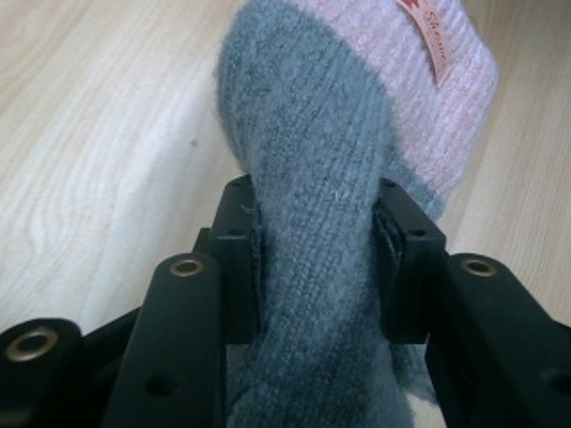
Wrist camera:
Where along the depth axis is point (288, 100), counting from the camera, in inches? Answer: ~3.6 inches.
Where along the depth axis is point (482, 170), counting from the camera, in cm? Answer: ~22.7 centimeters.
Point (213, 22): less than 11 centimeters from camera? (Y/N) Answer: N.
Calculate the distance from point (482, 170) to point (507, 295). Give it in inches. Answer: ~7.2 inches.
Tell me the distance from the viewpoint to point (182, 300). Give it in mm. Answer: ~66 millimeters.
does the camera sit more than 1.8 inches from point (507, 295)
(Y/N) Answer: Y.
